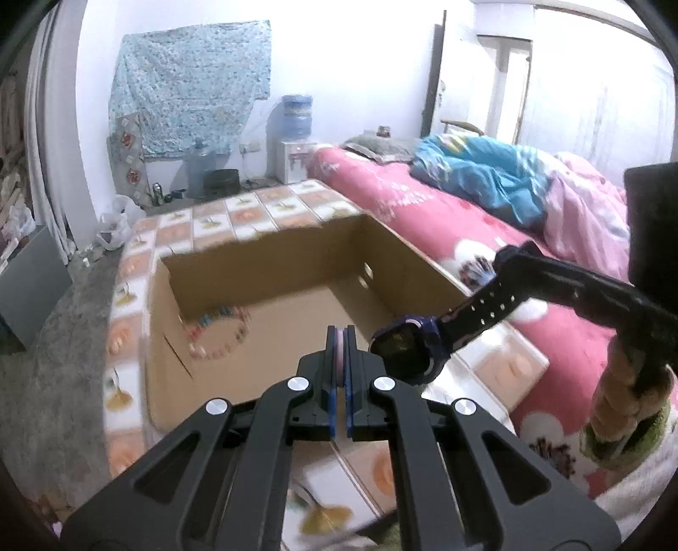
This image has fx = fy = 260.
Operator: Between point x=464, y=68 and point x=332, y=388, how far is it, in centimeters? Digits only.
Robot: 353.1
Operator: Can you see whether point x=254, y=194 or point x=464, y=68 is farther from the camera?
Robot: point x=464, y=68
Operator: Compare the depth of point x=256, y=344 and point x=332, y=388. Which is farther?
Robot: point x=256, y=344
